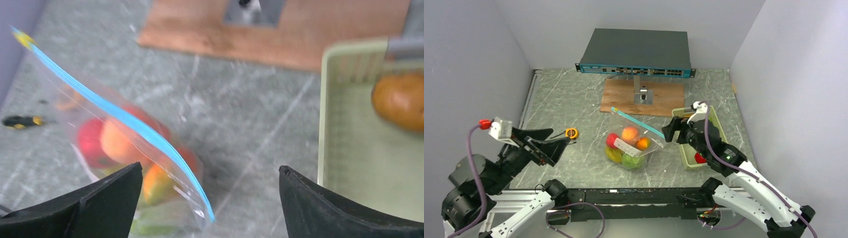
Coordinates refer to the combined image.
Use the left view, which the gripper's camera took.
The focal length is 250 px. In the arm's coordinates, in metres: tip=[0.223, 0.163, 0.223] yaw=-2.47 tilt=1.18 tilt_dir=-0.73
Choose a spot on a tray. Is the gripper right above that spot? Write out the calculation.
Tray: pixel (322, 116)
Going straight down, the gripper lands at: (274, 193)
Gap right in the image ≈ 0.070 m
Gap up in the image ≈ 0.073 m
Image right, in the arm's axes = (cos(yaw), sin(yaw)) = (cos(-2.47), sin(-2.47)) = (-0.783, -0.622)
Image up, in the arm's axes = (-sin(yaw), cos(yaw)) = (0.622, -0.783)
Move = gap right × image right + gap up × image up = 0.070 × (-0.783, -0.622) + 0.073 × (0.622, -0.783) = (-0.009, -0.101) m
Target = tip + move = (0.223, 0.163) + (-0.009, -0.101) = (0.214, 0.062) m
Length of the move = √((-0.009)² + (-0.101)²) = 0.101 m
Lined up (within 0.02 m)? 0.101 ≥ 0.02, so no
